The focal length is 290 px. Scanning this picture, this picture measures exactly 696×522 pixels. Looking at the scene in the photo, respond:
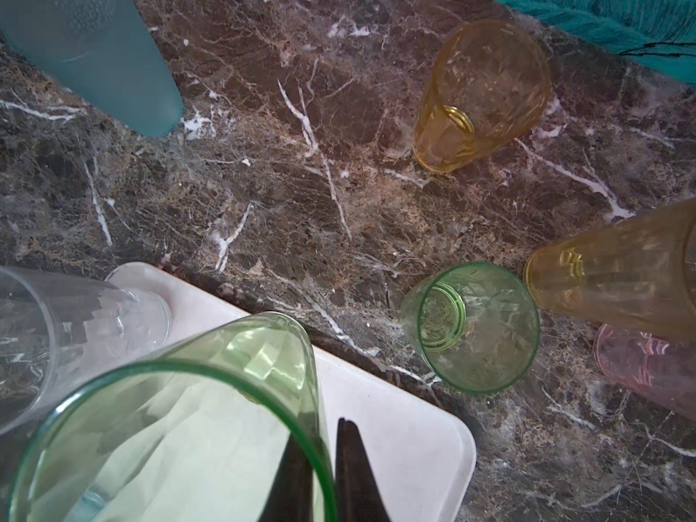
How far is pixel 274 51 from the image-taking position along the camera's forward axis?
0.304m

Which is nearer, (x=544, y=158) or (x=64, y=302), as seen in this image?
(x=64, y=302)

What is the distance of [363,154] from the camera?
30.4 cm

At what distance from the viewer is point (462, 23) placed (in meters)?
0.328

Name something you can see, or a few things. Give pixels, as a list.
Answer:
- pink glass (666, 376)
- short green glass (473, 329)

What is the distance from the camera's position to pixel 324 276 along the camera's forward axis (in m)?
0.290

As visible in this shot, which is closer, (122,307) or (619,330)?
(122,307)

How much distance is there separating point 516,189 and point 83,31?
0.375 meters

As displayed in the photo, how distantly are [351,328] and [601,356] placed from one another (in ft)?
0.794

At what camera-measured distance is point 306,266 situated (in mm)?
289

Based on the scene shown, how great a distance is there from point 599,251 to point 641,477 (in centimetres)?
23.9

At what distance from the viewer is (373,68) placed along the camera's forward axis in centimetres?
31.3

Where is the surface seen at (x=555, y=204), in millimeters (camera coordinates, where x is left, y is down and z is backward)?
(-208, -53, -320)

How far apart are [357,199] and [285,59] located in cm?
15.7

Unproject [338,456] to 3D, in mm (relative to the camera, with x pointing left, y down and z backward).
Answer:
(3, 48, -76)

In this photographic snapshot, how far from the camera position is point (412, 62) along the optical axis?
1.042ft

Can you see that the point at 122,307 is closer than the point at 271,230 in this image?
Yes

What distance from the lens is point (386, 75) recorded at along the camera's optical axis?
31.4 cm
